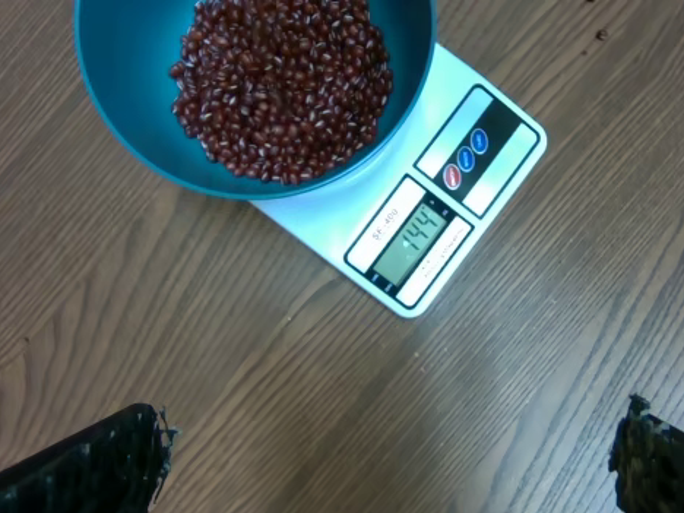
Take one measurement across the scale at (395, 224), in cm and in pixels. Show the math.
Physical size: about 15.2 cm
Opposite edges: (333, 264), (480, 74)
Size in pixels = sqrt((480 - 333)^2 + (264 - 74)^2) = 240 px
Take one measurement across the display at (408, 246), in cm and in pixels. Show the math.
Physical size: about 5.3 cm
Opposite edges: (385, 278), (435, 212)
Size in pixels = sqrt((435 - 385)^2 + (278 - 212)^2) = 83 px
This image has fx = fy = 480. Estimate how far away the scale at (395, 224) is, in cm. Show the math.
Depth = focal length * physical size / size in pixels = 480 * 15.2 / 240 = 30.4 cm
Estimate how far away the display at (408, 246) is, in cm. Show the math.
Depth = focal length * physical size / size in pixels = 480 * 5.3 / 83 = 30.7 cm
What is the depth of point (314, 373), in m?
0.314
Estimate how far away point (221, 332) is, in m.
0.314
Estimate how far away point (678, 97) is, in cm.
32.3
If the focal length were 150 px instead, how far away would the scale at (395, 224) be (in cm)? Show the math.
Depth = focal length * physical size / size in pixels = 150 * 15.2 / 240 = 9.5 cm
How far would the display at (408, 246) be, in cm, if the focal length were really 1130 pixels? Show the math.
Depth = focal length * physical size / size in pixels = 1130 * 5.3 / 83 = 72.2 cm
